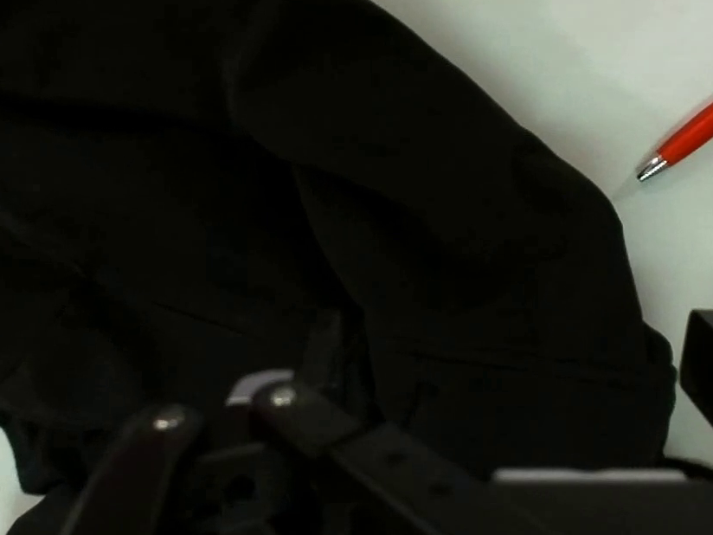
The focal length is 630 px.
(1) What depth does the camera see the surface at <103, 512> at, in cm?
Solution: 9 centimeters
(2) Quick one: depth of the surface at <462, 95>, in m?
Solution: 0.28 meters
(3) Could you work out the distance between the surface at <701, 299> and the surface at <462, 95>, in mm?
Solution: 177 millimeters
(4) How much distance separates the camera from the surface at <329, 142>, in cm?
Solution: 28 centimeters
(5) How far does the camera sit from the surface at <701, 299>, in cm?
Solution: 33 centimeters
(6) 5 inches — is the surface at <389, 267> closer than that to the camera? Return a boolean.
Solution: false
